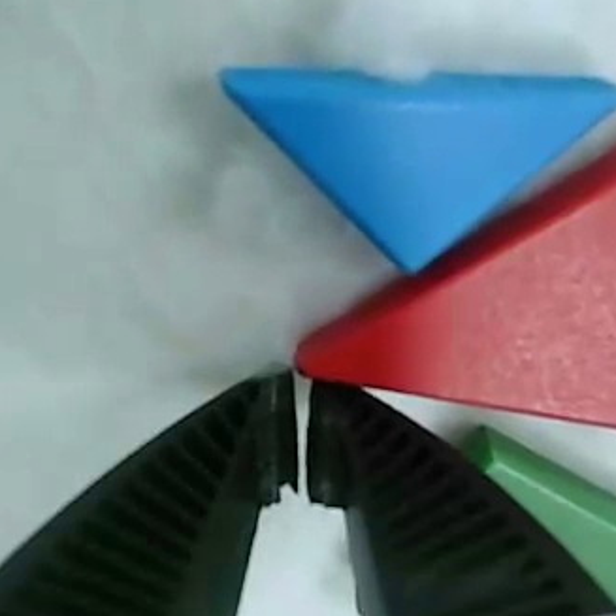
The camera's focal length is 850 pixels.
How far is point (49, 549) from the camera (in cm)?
9.4
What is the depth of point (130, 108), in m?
0.109
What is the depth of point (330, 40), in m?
0.106
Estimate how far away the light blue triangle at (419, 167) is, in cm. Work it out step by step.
Real size: about 2.4 cm
Edge pixels: (416, 272), (423, 78)
Apparent size = sqrt((423 - 416)^2 + (272 - 78)^2) = 194 px
Depth = focal length * real size / apparent size = 850 * 2.4 / 194 = 10.5 cm
